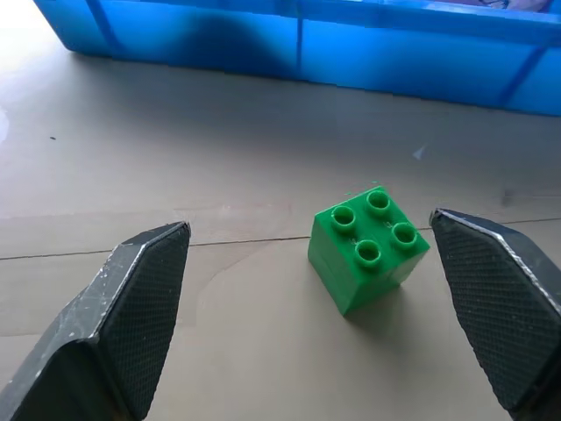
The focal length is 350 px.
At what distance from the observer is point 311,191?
0.171 m

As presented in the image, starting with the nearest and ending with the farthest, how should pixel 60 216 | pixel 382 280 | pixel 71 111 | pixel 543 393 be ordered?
1. pixel 543 393
2. pixel 382 280
3. pixel 60 216
4. pixel 71 111

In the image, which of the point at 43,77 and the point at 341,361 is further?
the point at 43,77

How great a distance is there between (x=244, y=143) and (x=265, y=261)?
71 millimetres

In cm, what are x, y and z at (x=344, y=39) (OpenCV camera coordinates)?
(3.4, -9.1, 18.1)

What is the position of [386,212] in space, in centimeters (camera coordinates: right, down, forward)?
(3.9, 0.0, 12.6)

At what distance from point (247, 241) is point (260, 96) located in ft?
0.322

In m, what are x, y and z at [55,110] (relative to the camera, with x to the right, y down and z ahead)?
(-0.135, -0.062, 0.206)

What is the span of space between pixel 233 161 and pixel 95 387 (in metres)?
0.136

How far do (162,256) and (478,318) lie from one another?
74mm

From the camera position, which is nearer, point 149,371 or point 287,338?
point 149,371

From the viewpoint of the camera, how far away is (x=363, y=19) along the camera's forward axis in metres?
0.166

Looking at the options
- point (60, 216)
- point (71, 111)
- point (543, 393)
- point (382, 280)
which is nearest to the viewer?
point (543, 393)

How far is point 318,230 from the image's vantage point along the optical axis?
0.427 ft

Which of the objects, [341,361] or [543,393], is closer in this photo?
[543,393]

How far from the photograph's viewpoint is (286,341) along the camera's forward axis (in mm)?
132

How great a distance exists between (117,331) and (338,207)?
0.279ft

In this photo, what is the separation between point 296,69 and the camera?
20.7 centimetres

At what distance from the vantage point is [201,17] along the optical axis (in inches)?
7.33

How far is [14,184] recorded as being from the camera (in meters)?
0.175

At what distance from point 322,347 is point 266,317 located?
2.4 centimetres

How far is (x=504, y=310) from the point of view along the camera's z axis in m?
0.069

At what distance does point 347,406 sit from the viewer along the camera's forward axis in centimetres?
11.9
